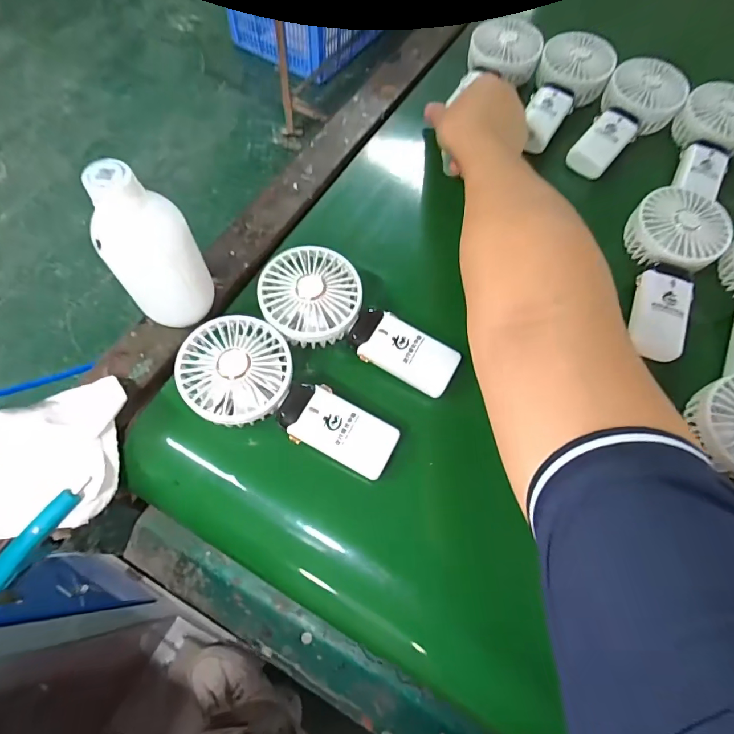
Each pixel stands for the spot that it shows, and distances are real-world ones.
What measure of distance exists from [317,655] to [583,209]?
540 millimetres

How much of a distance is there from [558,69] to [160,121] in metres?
1.523

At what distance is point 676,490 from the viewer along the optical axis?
0.567ft

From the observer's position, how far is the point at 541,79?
54.4cm

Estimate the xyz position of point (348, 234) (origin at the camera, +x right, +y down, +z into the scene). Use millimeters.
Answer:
(-20, -141, 462)

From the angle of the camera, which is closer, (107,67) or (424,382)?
(424,382)

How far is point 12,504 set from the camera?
1.032 ft

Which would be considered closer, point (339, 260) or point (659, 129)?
point (339, 260)

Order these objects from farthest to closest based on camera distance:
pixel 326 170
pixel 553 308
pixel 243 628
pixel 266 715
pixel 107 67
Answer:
pixel 107 67
pixel 266 715
pixel 326 170
pixel 243 628
pixel 553 308

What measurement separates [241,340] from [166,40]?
199.5cm

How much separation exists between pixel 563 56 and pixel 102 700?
1.205 meters

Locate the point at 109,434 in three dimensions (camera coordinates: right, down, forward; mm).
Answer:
(-209, 55, 352)

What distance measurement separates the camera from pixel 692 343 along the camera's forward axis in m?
0.438

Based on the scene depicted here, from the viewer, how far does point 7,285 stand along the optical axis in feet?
4.126

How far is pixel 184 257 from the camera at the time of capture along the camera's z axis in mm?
333

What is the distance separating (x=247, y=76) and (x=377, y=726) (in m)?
2.030

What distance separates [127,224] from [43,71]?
6.803 feet

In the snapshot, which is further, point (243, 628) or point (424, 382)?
point (243, 628)

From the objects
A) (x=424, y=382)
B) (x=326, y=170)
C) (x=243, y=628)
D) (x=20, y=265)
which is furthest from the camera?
(x=20, y=265)

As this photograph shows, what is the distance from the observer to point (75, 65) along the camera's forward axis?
1.695 metres

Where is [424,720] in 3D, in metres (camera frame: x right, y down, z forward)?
(0.054, 0.330, 0.406)

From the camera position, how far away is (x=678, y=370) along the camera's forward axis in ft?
1.387

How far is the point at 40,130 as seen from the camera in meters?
1.546
